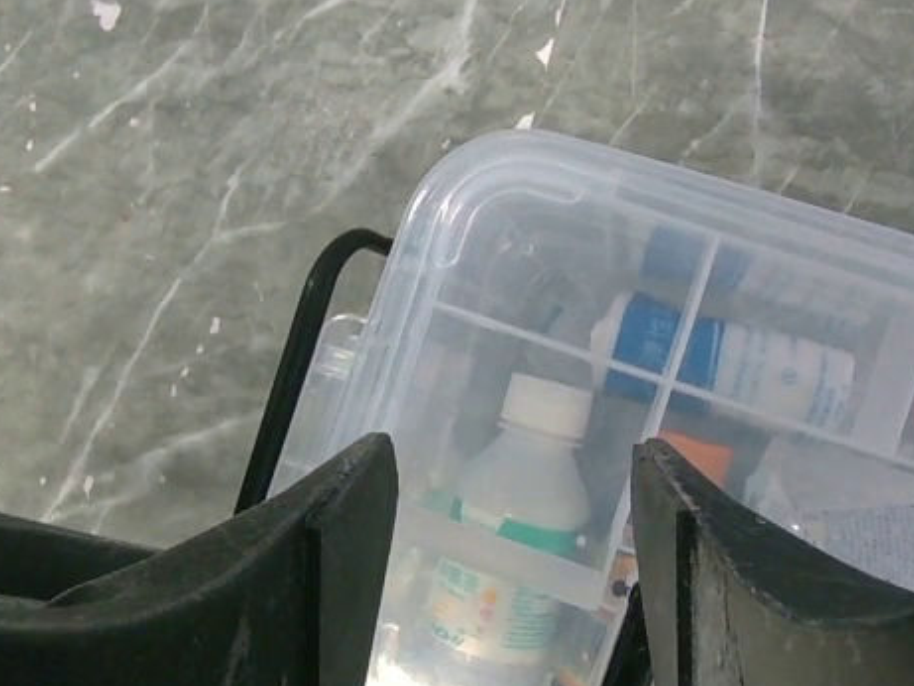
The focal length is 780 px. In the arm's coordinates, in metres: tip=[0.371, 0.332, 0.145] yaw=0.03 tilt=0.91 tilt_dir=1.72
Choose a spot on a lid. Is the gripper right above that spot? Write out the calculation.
Lid: at (542, 405)
Going straight down, the gripper lands at: (536, 441)
Error right in the image ≈ 0.001 m
Error up in the image ≈ 0.007 m
Image right, in the arm's axes = (cos(yaw), sin(yaw)) = (cos(0.03), sin(0.03)) = (1.000, 0.030)
Image up, in the arm's axes = (-sin(yaw), cos(yaw)) = (-0.030, 1.000)
Move = error right × image right + error up × image up = 0.001 × (1.000, 0.030) + 0.007 × (-0.030, 1.000) = (0.001, 0.007) m
Goal = tip + move = (0.371, 0.332) + (0.001, 0.007) = (0.372, 0.339) m
Length of the move = √(0.001² + 0.007²) = 0.007 m
Lined up (within 0.02 m)? 0.007 < 0.02, so yes
